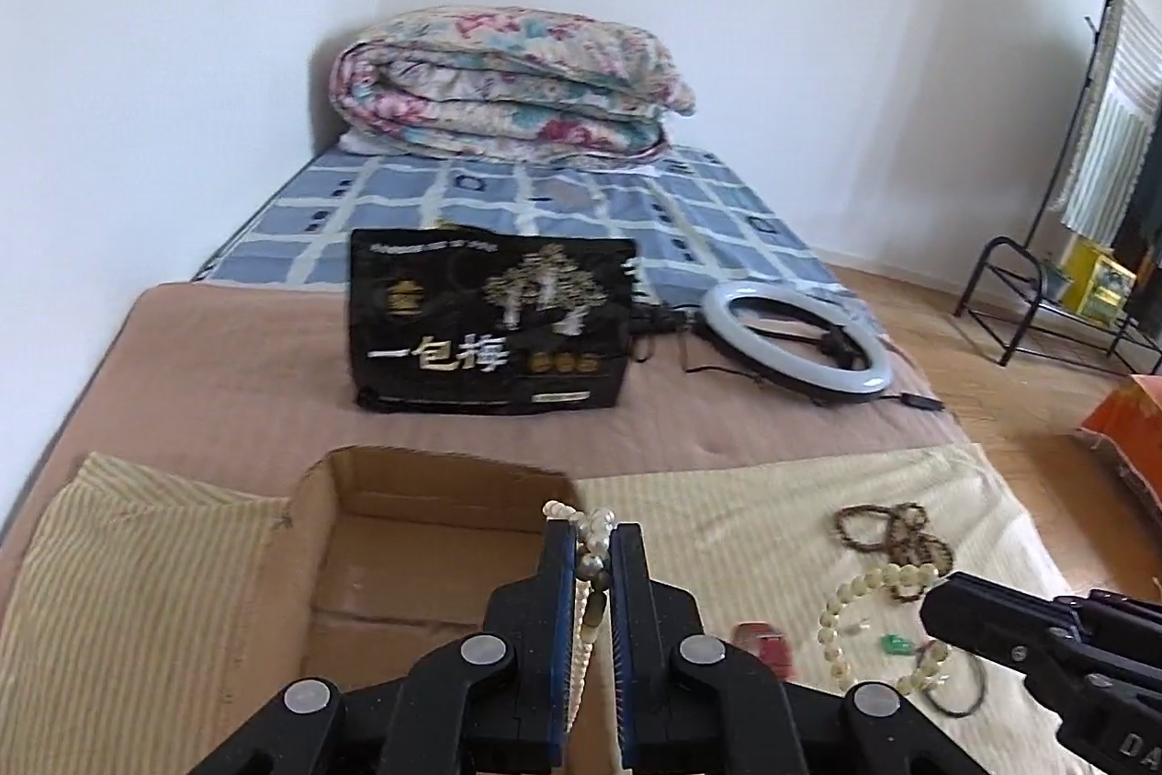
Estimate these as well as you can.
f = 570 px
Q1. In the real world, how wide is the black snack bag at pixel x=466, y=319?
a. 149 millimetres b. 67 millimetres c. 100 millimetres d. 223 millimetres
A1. a

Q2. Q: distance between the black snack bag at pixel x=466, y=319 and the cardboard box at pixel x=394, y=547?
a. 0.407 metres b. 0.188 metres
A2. b

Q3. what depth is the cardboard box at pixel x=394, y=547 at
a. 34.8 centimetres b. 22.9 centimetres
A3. a

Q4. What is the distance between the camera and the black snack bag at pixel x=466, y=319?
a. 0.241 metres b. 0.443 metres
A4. b

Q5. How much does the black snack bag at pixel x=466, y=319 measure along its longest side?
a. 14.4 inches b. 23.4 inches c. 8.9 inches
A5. c

